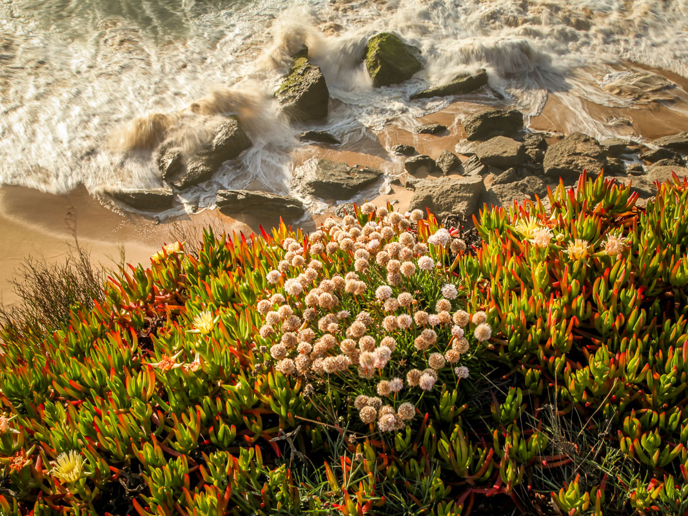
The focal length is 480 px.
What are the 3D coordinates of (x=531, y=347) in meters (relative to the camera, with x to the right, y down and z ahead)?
(0.92, 0.44, 2.40)

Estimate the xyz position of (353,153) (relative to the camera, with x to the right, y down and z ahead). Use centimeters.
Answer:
(17, -197, 918)

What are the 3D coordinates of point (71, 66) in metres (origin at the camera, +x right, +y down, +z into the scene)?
(-6.44, -4.53, 11.35)

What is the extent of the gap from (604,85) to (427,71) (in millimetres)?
3937

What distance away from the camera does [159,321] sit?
3171 millimetres

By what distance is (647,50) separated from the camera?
482 inches

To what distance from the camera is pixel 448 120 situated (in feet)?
32.2

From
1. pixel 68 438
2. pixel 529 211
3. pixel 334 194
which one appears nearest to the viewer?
pixel 68 438

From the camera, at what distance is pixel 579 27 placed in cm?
1297

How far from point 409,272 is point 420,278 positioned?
326mm

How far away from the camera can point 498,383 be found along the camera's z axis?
2.41m

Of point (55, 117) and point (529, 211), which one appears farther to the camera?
point (55, 117)

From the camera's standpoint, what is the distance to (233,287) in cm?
308

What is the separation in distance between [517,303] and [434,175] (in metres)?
6.12

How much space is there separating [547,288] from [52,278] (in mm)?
4228

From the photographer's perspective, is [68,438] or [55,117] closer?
[68,438]

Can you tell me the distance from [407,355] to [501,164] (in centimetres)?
635

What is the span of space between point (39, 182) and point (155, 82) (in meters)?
3.83

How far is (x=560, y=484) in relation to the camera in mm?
2078

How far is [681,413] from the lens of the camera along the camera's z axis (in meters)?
2.19

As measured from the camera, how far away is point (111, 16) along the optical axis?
1328 centimetres

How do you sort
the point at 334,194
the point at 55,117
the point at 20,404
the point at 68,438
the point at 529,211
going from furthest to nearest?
the point at 55,117 > the point at 334,194 > the point at 529,211 > the point at 20,404 > the point at 68,438

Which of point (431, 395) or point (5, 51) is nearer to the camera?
point (431, 395)
